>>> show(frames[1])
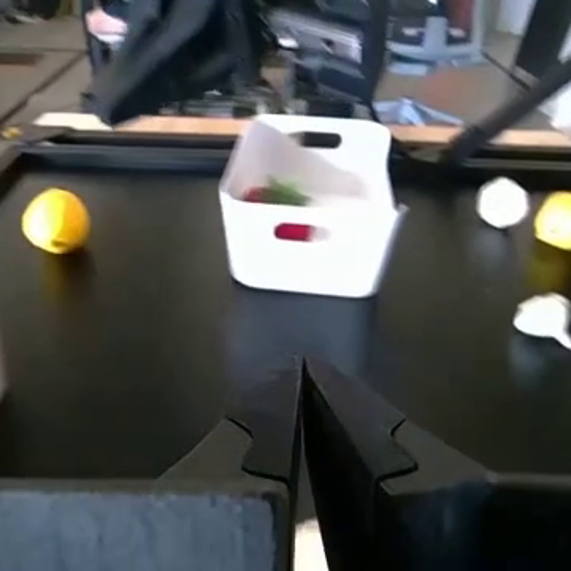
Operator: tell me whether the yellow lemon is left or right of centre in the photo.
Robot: Left.
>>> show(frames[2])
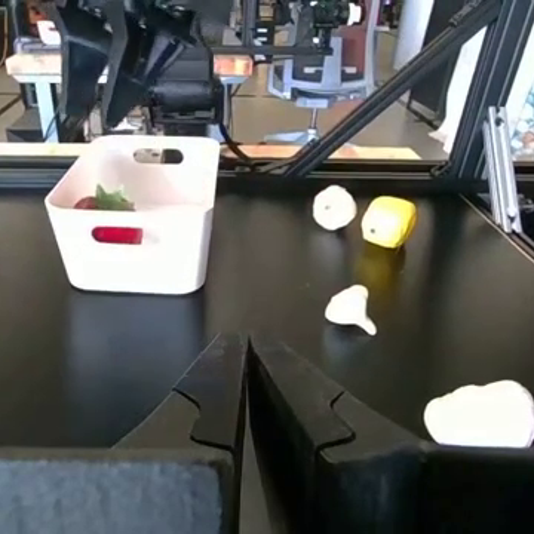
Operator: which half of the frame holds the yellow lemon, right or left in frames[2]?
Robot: Right.
